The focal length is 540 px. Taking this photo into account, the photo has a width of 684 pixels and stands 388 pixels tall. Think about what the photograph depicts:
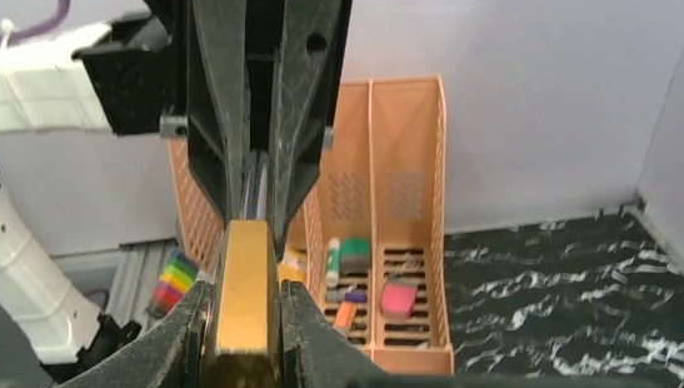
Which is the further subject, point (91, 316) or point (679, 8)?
point (679, 8)

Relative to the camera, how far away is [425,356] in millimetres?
580

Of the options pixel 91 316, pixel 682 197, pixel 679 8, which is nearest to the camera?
pixel 91 316

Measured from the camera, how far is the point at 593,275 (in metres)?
0.768

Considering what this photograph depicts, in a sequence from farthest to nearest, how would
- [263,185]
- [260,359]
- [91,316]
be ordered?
[91,316] > [263,185] > [260,359]

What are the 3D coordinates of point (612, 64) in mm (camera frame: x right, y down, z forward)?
(353, -169, 772)

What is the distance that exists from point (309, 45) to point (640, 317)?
667 millimetres

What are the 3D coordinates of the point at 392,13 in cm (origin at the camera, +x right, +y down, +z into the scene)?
(5.9, -22.1, 69.1)

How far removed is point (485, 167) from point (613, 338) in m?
0.292

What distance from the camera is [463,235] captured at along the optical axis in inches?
33.39

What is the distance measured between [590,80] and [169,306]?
62.9 centimetres

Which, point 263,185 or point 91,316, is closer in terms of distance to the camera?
point 263,185

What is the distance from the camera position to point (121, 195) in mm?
807

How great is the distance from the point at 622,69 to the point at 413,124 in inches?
11.98

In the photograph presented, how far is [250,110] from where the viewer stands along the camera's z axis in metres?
0.209

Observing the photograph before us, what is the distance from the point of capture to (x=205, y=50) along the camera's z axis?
192mm

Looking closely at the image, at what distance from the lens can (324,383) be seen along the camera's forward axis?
0.248ft

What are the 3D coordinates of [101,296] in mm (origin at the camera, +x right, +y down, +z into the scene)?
(-369, 156, 788)

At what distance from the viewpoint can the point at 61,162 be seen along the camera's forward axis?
75.9 cm

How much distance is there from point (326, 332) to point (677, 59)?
32.80 inches

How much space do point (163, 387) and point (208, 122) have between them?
0.143m

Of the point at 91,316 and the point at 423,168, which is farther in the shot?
the point at 423,168

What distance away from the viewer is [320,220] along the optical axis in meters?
0.803
